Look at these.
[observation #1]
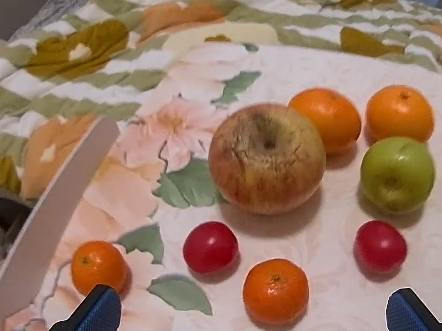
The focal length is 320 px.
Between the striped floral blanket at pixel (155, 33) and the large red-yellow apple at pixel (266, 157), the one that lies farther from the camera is the striped floral blanket.
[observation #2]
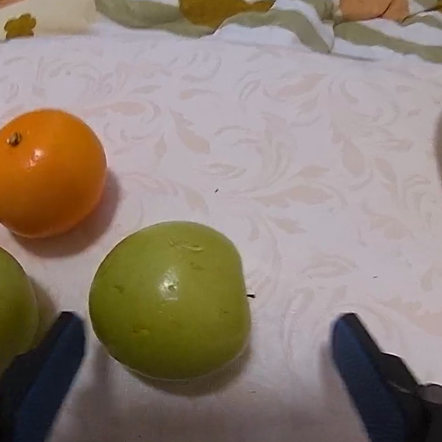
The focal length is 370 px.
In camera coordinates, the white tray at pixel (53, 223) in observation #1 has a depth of 7.6 inches.
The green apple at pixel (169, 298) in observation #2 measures 2.0 inches across.
